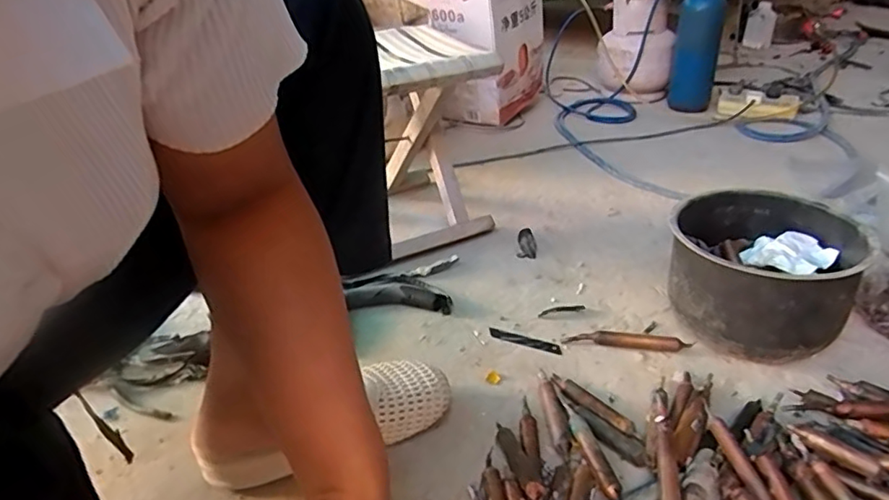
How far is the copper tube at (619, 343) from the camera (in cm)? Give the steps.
Endpoints: (565, 338), (690, 347)
Physical size: about 16.1 cm
Apparent size = sqrt((690 - 565)^2 + (347 - 338)^2) = 125 px
Focal length: about 570 px
Depth = focal length * physical size / apparent size = 570 * 16.1 / 125 = 73.4 cm
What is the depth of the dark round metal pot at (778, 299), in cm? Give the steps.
Endpoints: (670, 252), (876, 252)
Physical size: about 26.9 cm
Apparent size = 876 - 670 = 206 px
Depth = focal length * physical size / apparent size = 570 * 26.9 / 206 = 74.4 cm
